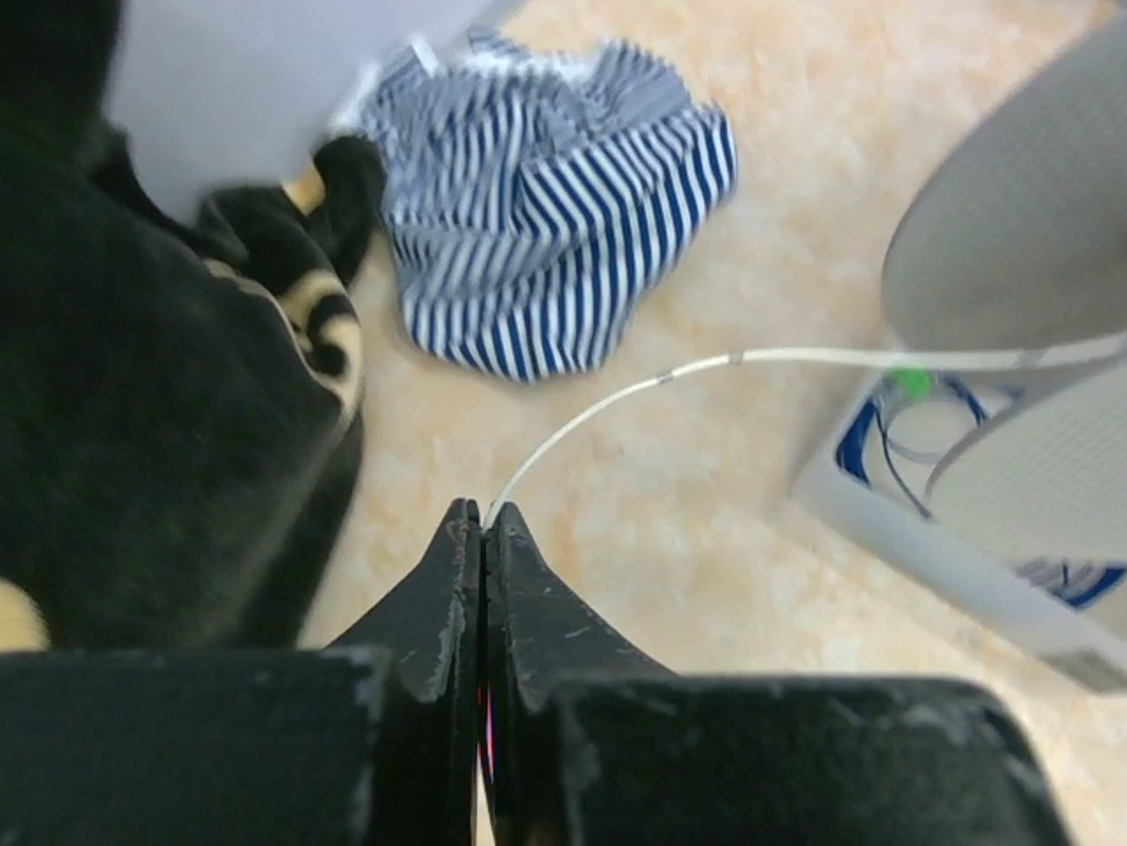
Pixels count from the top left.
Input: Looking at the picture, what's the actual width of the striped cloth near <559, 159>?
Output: 20.9 centimetres.
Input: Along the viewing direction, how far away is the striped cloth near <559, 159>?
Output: 42.5 centimetres.
